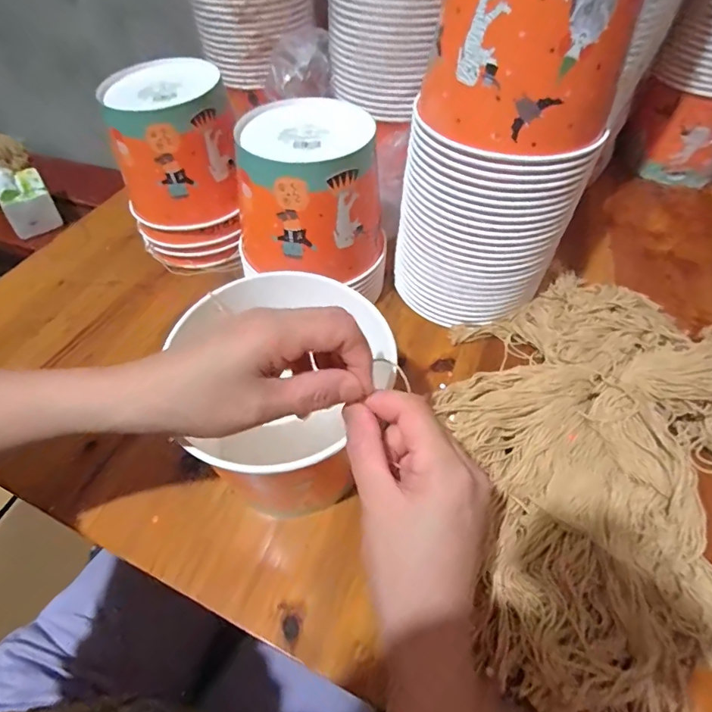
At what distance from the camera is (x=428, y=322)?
49.3 cm

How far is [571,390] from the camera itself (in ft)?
1.276

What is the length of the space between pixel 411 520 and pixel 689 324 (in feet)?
1.497

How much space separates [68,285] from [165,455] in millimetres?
294

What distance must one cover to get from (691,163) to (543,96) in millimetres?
501

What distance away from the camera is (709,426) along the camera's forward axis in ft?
1.304

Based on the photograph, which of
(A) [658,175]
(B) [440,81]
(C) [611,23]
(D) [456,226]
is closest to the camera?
(C) [611,23]

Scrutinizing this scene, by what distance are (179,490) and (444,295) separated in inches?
12.68

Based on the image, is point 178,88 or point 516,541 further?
point 178,88

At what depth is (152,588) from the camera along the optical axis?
490 millimetres

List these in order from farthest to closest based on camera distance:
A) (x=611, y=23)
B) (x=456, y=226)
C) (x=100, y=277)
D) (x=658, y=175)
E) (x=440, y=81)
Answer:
1. (x=658, y=175)
2. (x=100, y=277)
3. (x=456, y=226)
4. (x=440, y=81)
5. (x=611, y=23)

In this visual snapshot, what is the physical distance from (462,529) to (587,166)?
33.6 cm

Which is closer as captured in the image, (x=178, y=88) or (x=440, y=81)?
(x=440, y=81)

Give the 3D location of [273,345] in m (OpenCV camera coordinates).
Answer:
(-0.042, -0.006, 0.219)

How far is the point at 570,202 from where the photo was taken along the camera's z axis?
415mm

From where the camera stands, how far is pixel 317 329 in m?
0.224

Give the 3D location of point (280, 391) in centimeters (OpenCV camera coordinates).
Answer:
(-3.9, 1.8, 22.7)

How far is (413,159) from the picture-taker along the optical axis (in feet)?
1.341

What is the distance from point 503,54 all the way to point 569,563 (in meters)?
0.349

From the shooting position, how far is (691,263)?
57.3 centimetres

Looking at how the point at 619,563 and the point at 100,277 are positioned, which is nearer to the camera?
the point at 619,563

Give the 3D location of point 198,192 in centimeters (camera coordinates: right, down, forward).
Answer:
(-17.5, -18.2, 46.5)

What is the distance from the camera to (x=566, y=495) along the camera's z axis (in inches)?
13.26
